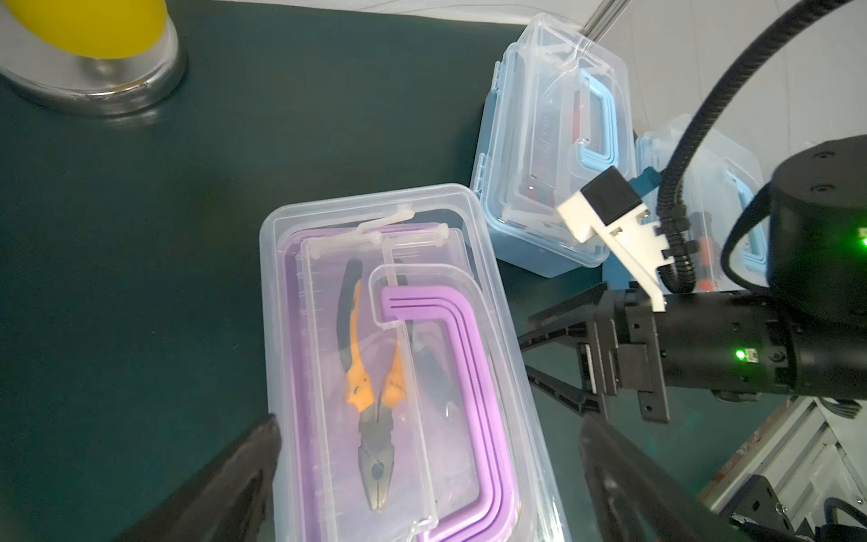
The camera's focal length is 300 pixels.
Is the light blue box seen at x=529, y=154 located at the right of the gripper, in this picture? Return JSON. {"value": true}
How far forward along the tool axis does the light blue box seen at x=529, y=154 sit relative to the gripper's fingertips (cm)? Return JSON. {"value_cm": 24.2}
